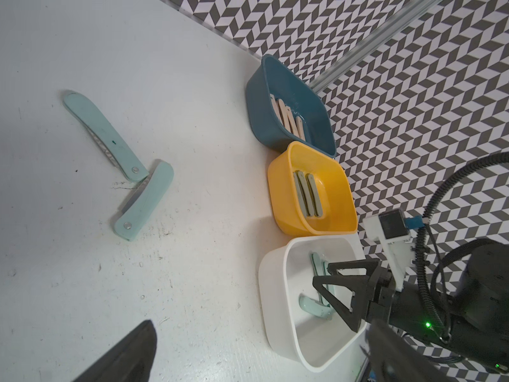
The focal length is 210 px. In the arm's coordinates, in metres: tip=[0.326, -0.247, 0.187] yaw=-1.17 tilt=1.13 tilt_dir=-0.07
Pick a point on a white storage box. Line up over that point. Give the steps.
White storage box: pixel (307, 338)
Where the gripper would land: (130, 324)
Gap right in the picture: about 0.285 m
Gap up in the picture: about -0.021 m
Picture right, in the arm's axes = (cos(yaw), sin(yaw)) = (cos(-1.17), sin(-1.17)) = (0.390, -0.921)
Picture up, in the arm's axes = (-sin(yaw), cos(yaw)) = (0.921, 0.390)
Move = gap right * picture right + gap up * picture up = 0.285 * (0.390, -0.921) + (-0.021) * (0.921, 0.390) = (0.092, -0.271) m
New position = tip + move = (0.326, -0.247) + (0.092, -0.271) = (0.418, -0.518) m
Length of the move = sqrt(0.092^2 + (-0.271)^2) = 0.286 m
Lined up to begin with (within 0.02 m)? 0.286 >= 0.02, so no
